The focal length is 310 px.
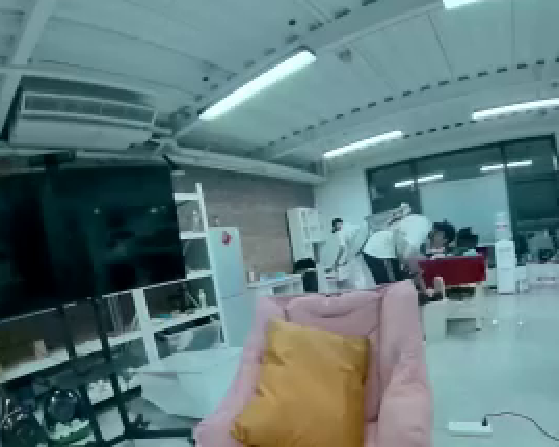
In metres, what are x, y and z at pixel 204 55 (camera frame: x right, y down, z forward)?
(-0.617, -1.516, 2.787)

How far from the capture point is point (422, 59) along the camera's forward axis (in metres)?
3.35

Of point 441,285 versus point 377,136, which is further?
point 377,136

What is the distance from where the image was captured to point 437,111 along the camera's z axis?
467.8 cm

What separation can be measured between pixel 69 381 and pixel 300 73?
3.45 metres

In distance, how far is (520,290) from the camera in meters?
4.55

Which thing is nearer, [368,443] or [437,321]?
[368,443]

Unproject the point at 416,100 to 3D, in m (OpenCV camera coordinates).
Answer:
(1.755, -1.653, 4.131)

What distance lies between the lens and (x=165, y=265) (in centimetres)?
181.4

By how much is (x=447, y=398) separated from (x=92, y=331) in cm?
314.9

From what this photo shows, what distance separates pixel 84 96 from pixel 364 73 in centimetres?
282.7

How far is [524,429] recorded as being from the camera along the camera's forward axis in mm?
1191

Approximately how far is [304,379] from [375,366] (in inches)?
11.96

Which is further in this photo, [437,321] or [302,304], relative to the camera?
[437,321]

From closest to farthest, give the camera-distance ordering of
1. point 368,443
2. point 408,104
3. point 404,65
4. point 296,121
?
1. point 368,443
2. point 404,65
3. point 408,104
4. point 296,121

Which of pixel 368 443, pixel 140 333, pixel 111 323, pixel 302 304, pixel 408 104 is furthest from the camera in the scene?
pixel 408 104

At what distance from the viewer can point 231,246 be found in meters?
3.77

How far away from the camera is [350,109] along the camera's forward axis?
452.3 cm

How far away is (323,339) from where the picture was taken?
1.02 meters

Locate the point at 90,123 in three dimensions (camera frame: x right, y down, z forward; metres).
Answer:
(-1.712, -1.030, 2.768)

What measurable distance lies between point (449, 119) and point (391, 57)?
90.93 inches

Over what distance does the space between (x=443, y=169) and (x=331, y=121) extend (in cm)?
229.9

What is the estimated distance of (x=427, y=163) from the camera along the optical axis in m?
5.72
